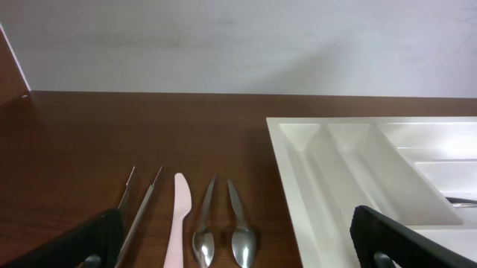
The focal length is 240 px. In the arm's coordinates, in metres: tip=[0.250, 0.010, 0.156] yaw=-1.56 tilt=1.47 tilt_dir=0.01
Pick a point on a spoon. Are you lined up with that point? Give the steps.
Spoon: pixel (244, 240)
Where the gripper would land if lowered vertically: below the picture
Offset right in the picture ≈ 0.008 m
Offset up in the picture ≈ 0.094 m
Picture right, in the arm's axes = (cos(yaw), sin(yaw)) = (cos(-1.56), sin(-1.56)) = (0.011, -1.000)
Picture up, in the arm's axes = (-sin(yaw), cos(yaw)) = (1.000, 0.011)
Move = offset right × picture right + offset up × picture up = 0.008 × (0.011, -1.000) + 0.094 × (1.000, 0.011) = (0.094, -0.007) m
Goal = tip + move = (0.250, 0.010) + (0.094, -0.007) = (0.344, 0.003) m
Length of the move = √(0.094² + (-0.007)²) = 0.094 m
Lined up (within 0.02 m)? 0.094 ≥ 0.02, so no
